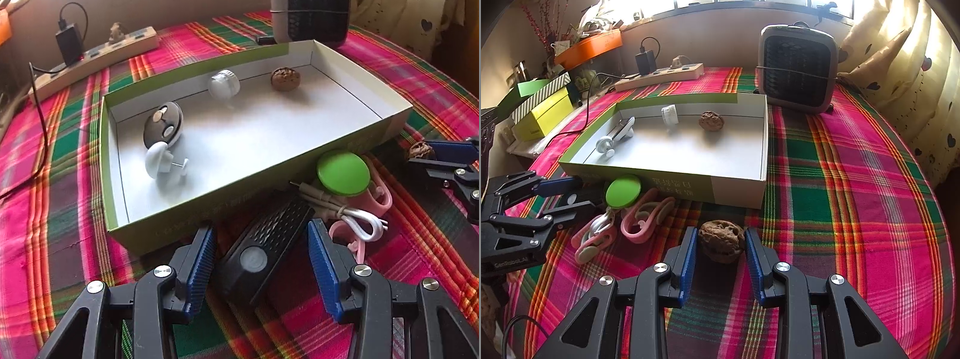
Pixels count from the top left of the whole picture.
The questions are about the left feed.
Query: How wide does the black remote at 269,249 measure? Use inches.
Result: 1 inch.
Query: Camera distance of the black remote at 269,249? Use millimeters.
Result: 108 millimeters.
